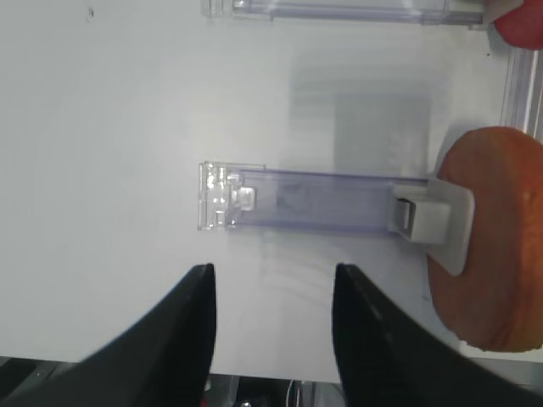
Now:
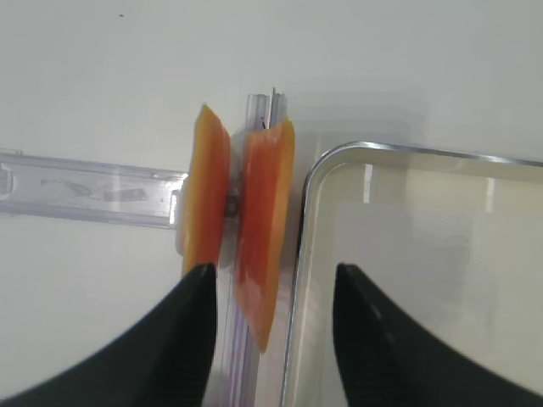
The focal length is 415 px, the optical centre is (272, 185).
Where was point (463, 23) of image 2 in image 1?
out of view
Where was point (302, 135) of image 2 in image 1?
out of view
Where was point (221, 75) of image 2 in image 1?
out of view
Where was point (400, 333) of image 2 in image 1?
on the gripper
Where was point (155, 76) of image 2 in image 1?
out of view
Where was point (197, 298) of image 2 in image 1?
on the gripper
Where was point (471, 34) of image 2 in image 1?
out of view
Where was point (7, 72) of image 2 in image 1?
out of view
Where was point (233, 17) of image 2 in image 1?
out of view
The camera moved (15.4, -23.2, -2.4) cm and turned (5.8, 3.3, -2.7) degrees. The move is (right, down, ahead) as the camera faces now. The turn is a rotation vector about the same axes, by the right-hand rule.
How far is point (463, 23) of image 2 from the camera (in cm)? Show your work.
Same point in image 1: out of view, so can't triangulate
Depth by eye ~ 24.0 cm
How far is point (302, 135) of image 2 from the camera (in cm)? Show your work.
Same point in image 1: out of view, so can't triangulate
Depth by eye ~ 24.4 cm
